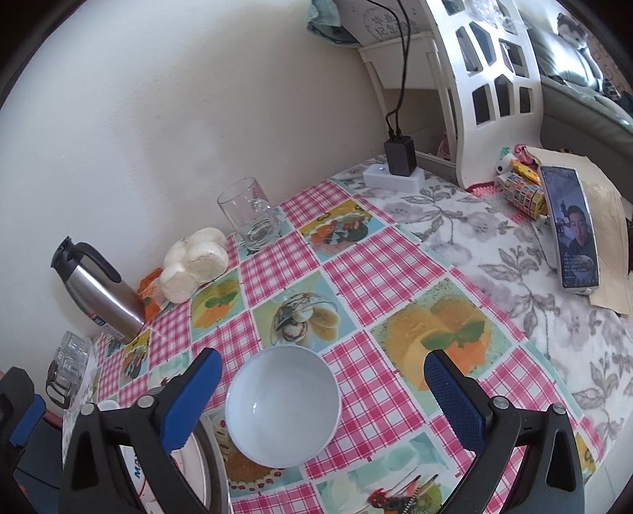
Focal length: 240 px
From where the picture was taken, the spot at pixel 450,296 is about 0.248 m away.
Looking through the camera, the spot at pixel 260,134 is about 0.454 m away.
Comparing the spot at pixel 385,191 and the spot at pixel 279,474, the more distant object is the spot at pixel 385,191.
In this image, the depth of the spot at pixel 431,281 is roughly 0.268 m.
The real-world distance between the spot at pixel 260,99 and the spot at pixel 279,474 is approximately 0.628 m.
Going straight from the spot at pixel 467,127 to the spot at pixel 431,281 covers 0.261 m.
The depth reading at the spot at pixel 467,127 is 0.276 m.
